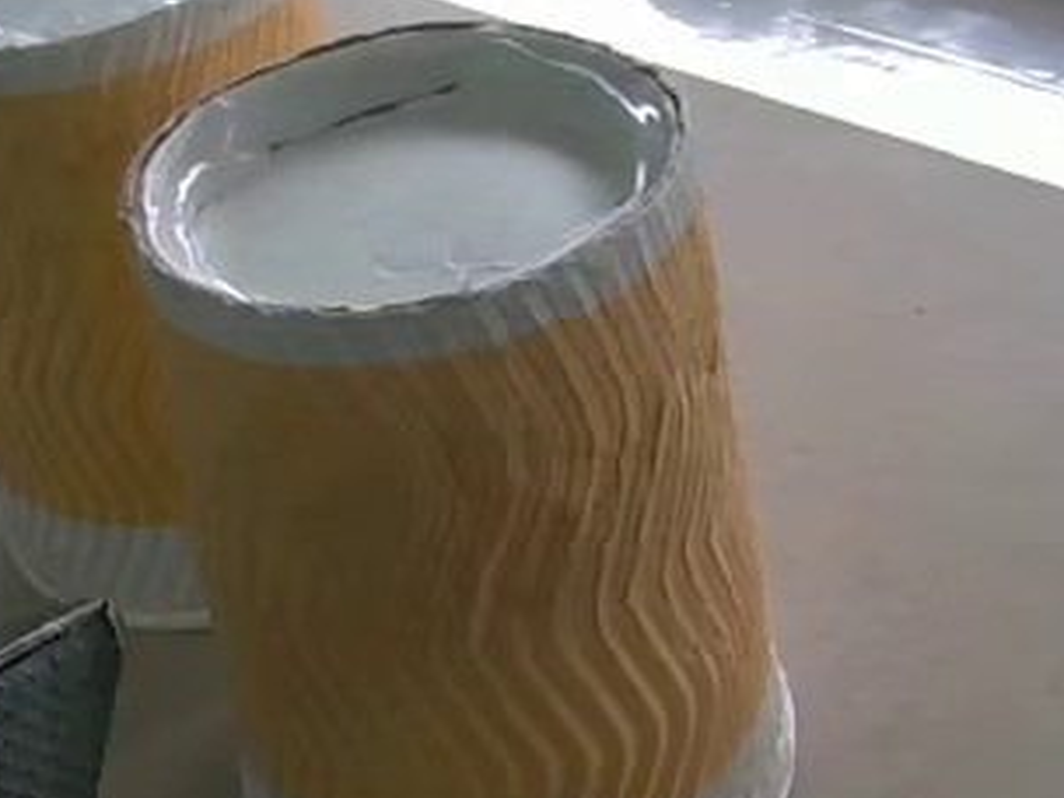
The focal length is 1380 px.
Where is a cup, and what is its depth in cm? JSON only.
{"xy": [425, 243], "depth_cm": 12.6}
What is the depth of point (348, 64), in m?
0.150
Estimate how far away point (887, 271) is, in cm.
24.7
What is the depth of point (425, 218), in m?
0.129
